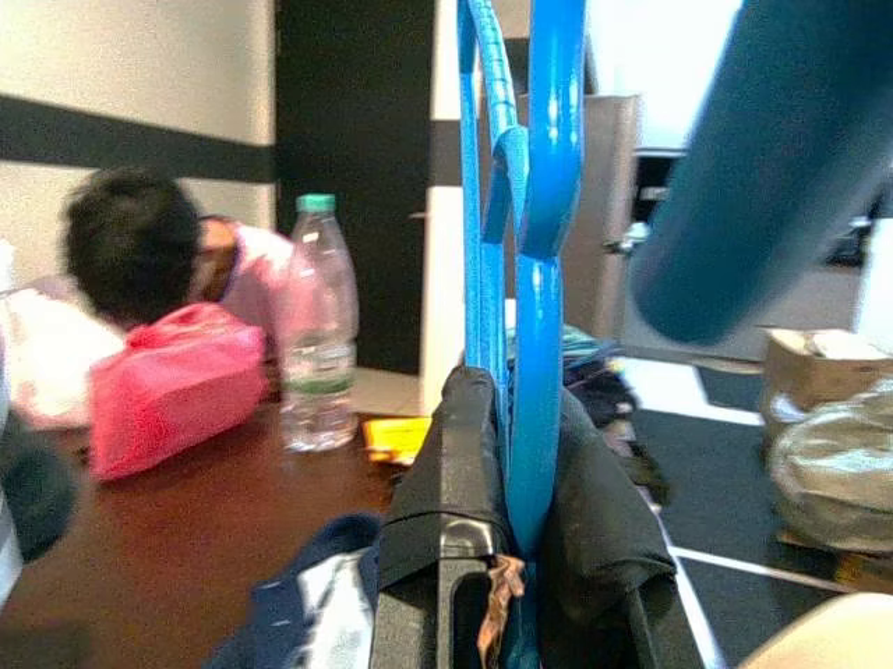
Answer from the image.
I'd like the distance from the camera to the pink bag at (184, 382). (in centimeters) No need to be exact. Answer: 55 cm
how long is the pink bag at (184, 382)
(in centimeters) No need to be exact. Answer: 19 cm
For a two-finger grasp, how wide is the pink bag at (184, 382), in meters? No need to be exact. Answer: 0.13 m
